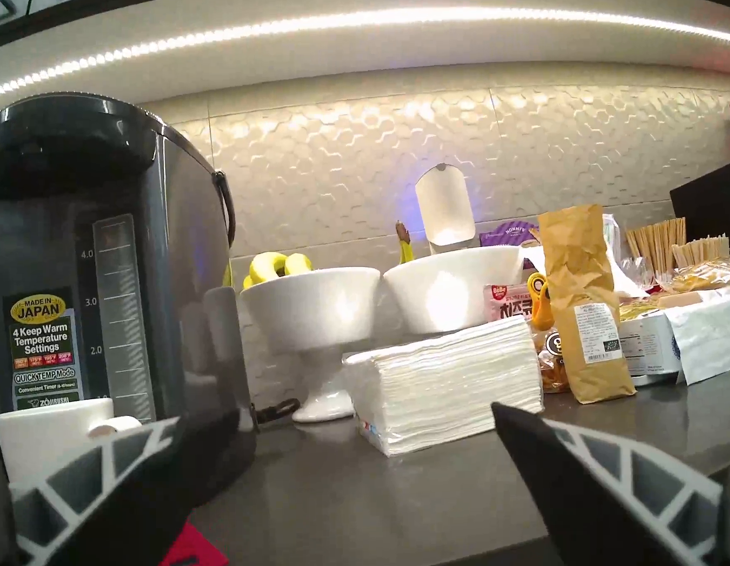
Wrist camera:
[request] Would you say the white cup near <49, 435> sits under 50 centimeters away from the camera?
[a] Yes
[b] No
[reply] a
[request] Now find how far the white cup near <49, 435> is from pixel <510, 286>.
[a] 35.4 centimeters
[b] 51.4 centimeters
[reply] b
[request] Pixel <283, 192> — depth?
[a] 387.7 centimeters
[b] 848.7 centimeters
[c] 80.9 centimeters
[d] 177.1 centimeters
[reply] c
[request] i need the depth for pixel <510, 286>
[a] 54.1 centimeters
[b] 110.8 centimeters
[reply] a
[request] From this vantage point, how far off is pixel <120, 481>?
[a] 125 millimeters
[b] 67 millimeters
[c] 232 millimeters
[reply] b
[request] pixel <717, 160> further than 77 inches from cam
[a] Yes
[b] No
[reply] b
